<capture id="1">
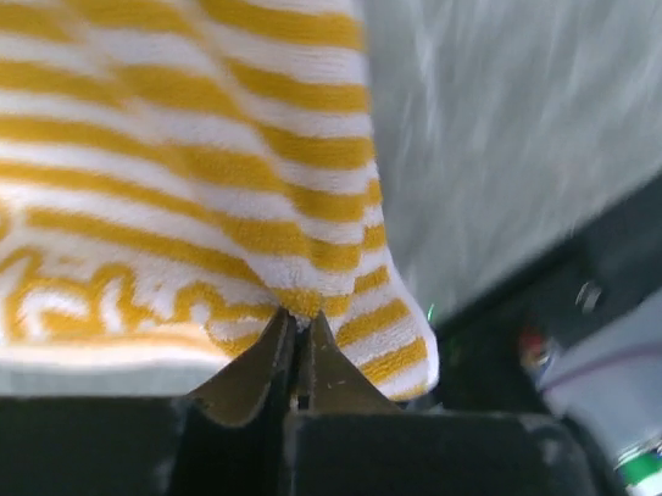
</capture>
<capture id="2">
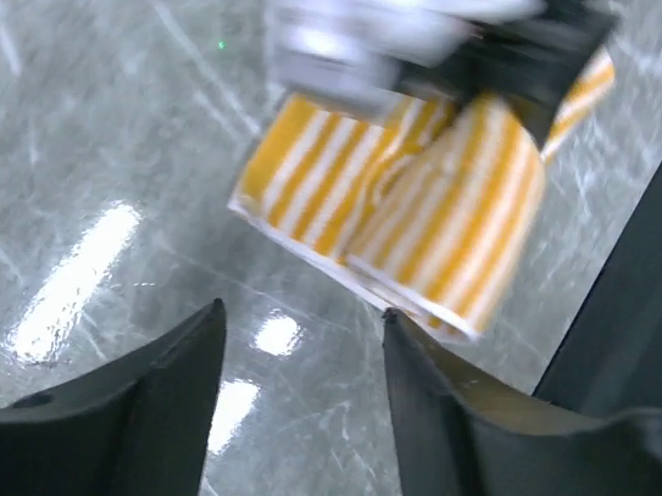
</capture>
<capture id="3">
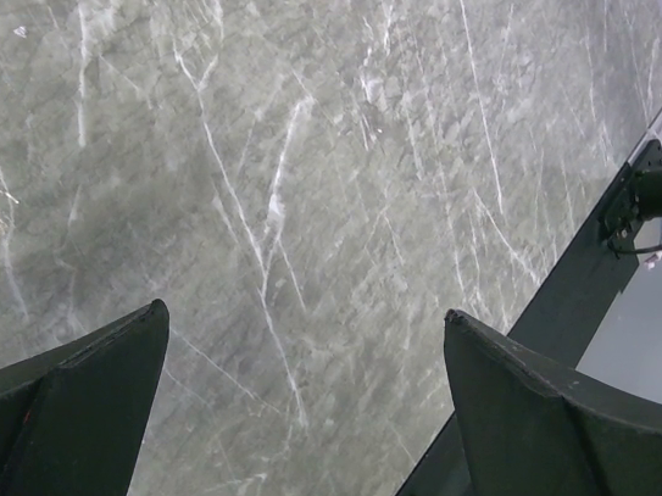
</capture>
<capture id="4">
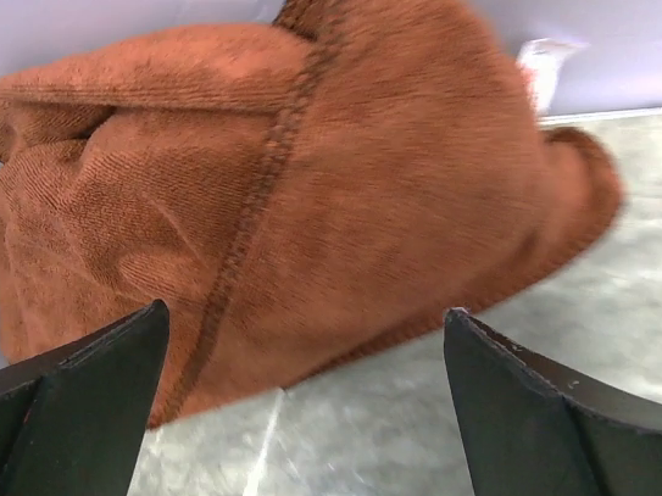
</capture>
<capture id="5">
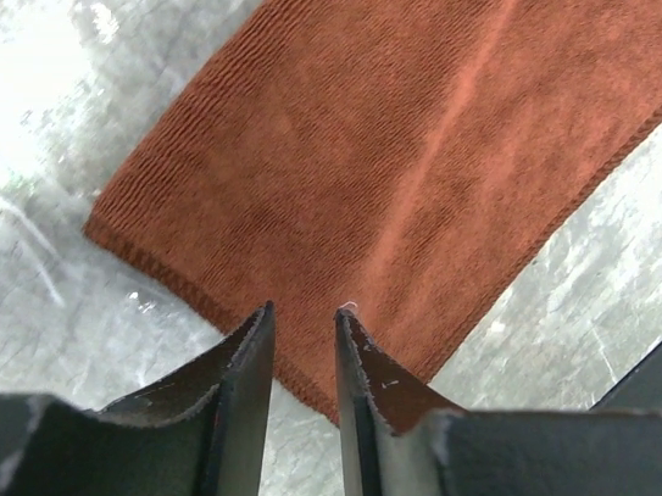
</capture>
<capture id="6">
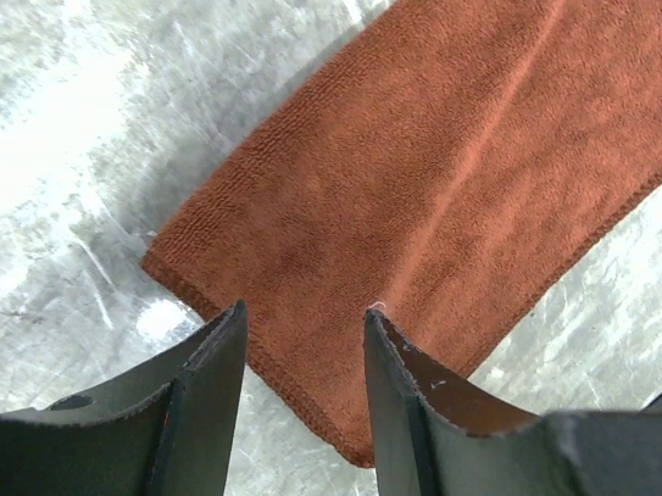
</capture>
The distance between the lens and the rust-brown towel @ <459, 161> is 19 cm.
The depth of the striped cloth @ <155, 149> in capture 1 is 16 cm.
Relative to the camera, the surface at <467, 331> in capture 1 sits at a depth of 30 cm.
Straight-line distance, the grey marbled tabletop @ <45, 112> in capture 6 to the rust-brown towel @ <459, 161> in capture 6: 15 cm.
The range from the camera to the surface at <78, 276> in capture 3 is 27 cm.
